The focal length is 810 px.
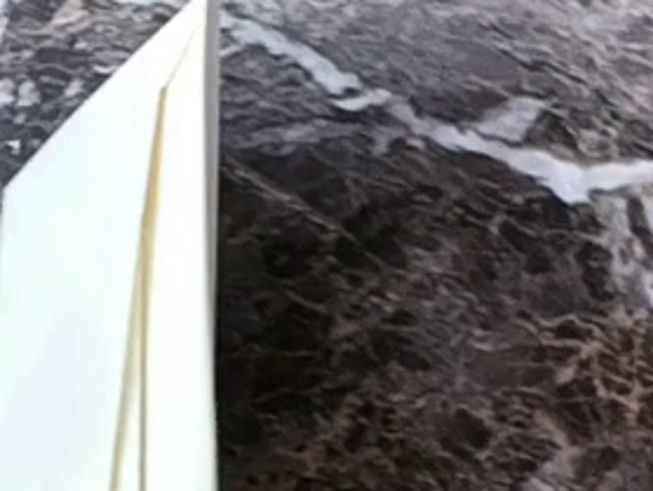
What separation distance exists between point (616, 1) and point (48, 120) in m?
0.15

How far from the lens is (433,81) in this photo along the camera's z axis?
16.0 cm

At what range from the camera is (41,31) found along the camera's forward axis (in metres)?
0.23

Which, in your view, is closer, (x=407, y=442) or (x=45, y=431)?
(x=407, y=442)

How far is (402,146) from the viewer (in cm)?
15.9

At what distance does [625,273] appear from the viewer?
0.13 metres

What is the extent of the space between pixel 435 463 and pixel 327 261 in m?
0.04

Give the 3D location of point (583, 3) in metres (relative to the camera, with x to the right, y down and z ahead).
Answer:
(0.051, -0.047, 0.149)

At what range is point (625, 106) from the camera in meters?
0.14

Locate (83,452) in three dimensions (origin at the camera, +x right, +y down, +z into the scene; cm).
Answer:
(-5.1, 4.3, 15.9)

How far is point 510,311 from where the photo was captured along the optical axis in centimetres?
14.0

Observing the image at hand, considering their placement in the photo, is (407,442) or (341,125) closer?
(407,442)

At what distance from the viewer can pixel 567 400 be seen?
132 mm

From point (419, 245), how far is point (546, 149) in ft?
0.10

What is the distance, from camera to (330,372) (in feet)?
0.50

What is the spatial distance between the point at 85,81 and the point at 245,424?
0.11 metres

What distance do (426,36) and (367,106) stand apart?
0.02 meters

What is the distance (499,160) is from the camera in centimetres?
14.9

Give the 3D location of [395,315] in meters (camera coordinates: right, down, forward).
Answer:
(0.013, 0.013, 0.151)

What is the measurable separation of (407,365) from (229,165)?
2.44 inches
